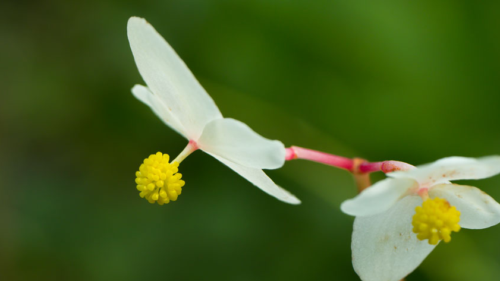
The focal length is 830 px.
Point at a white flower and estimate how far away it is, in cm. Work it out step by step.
Location: (200, 112)
Edge pixels: (127, 30), (295, 203)
Apparent size = √((295 − 127)² + (203 − 30)²) = 241 px
Physical size ≈ 2.7 cm
Distance from the camera = focal length × physical size ÷ apparent size = 830 × 2.7 ÷ 241 = 9.3 cm
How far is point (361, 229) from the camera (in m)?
0.09
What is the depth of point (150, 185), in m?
0.10
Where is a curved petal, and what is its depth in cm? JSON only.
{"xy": [458, 169], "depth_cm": 8.8}
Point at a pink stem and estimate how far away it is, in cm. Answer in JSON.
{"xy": [320, 157], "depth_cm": 9.8}
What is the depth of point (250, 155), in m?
0.09
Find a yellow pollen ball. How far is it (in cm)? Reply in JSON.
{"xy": [159, 179], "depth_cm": 9.7}
